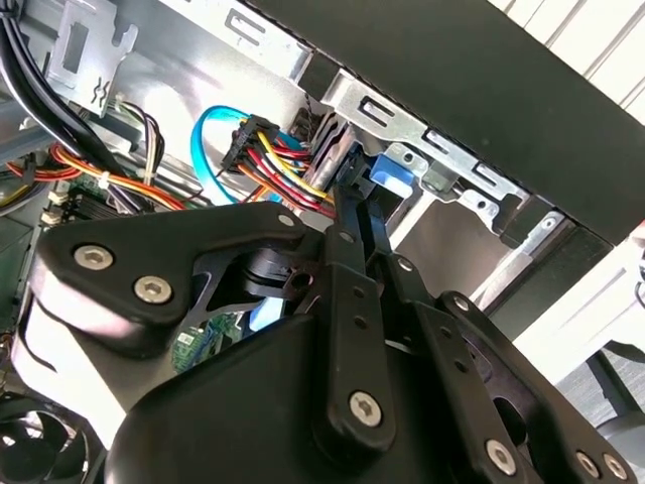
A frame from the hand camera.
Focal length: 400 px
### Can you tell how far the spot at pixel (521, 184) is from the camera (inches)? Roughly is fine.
around 5 inches

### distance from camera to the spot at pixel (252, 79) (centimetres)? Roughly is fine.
around 28 centimetres

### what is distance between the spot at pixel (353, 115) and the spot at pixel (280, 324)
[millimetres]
around 77 millimetres

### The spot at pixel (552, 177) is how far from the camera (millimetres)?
around 134 millimetres

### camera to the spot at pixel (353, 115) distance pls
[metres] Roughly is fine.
around 0.13 metres

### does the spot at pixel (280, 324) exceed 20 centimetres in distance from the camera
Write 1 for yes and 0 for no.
0

